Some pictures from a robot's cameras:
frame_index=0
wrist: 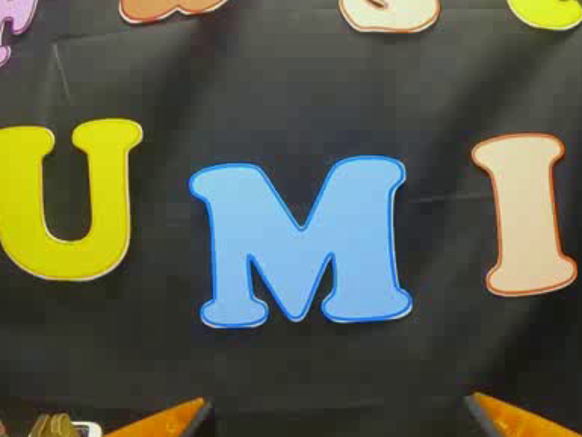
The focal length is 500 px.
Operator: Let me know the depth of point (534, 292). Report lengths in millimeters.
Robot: 738mm
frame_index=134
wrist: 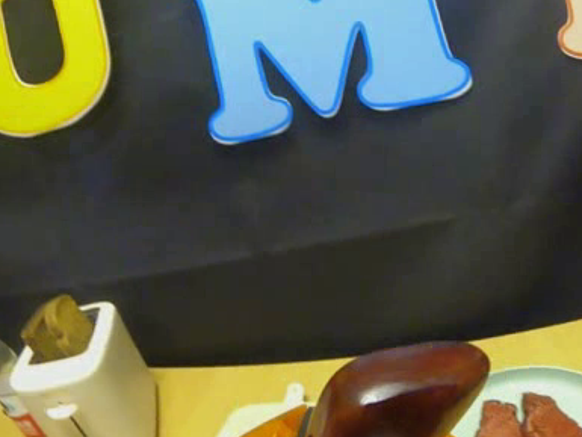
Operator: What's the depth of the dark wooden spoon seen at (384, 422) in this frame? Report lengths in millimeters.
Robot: 76mm
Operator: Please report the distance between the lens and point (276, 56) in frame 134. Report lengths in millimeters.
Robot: 590mm
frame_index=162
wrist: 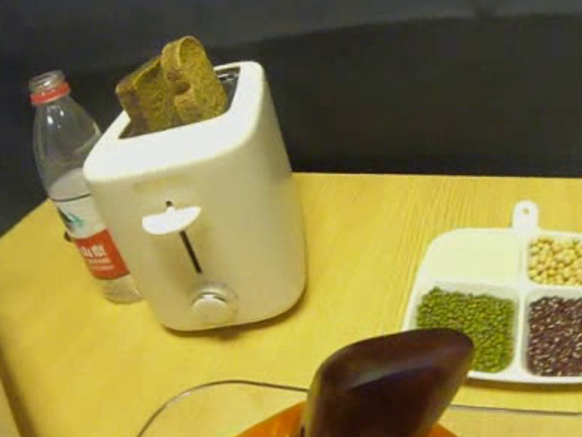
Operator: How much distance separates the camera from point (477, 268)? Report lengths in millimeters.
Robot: 364mm
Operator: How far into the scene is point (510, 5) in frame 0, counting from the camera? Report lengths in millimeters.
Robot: 797mm
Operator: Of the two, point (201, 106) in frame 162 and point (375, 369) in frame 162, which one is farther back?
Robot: point (201, 106) in frame 162
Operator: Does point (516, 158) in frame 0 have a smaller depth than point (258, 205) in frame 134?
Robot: no
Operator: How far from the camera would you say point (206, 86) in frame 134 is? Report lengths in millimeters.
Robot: 616mm
